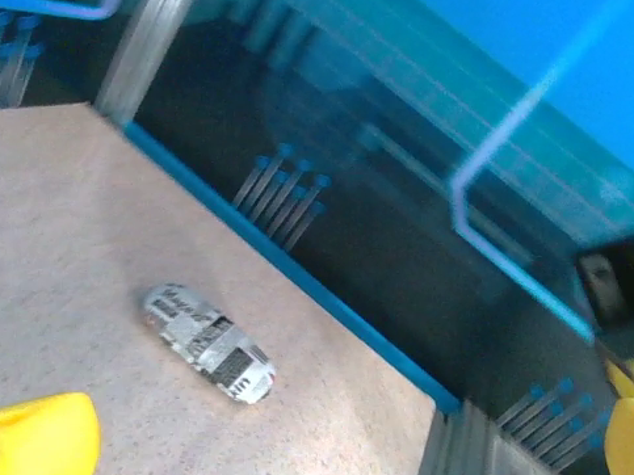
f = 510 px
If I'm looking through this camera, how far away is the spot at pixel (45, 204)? Somewhere near 59.3 cm.
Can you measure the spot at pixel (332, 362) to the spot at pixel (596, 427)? Somewhere around 40.5 cm.
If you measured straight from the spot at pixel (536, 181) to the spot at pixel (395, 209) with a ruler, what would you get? 19.4 cm
